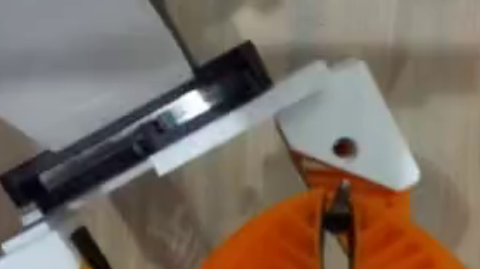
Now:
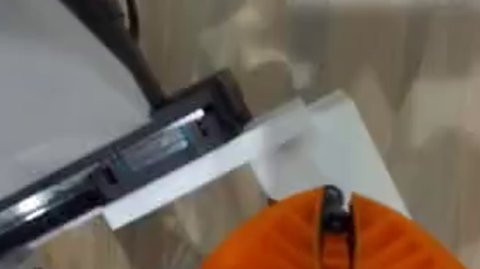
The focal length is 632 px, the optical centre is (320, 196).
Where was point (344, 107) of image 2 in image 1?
[357, 69]
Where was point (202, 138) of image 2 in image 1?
[237, 91]
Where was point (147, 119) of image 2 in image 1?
[189, 76]
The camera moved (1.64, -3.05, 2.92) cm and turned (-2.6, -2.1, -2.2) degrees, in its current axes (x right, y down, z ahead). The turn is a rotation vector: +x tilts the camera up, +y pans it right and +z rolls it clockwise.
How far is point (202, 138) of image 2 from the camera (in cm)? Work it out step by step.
Same point in image 1: (237, 91)
Lens distortion: small
Corrected for the turn = (237, 91) rotated by (2.6, 2.1, 2.2) degrees = (264, 59)
Disparity in y = 59 - 138 = -79 px
Pixels from centre = 59 - 196 = -137 px
Depth = (focal length * move down - pixels from centre * move ahead) / disparity = (632 * (-3.05) - (-137) * 2.92) / (-79) = (-1927.6 - (-400.04)) / (-79) = -1527.56 / (-79) = 19.3 cm
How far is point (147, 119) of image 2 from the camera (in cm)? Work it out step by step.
Same point in image 1: (189, 76)
Lens distortion: small
Corrected for the turn = (189, 76) rotated by (2.6, 2.1, 2.2) degrees = (217, 42)
Disparity in y = 42 - 119 = -77 px
Pixels from centre = 42 - 196 = -154 px
Depth = (focal length * move down - pixels from centre * move ahead) / disparity = (632 * (-3.05) - (-154) * 2.92) / (-77) = (-1927.6 - (-449.68)) / (-77) = -1477.92 / (-77) = 19.2 cm
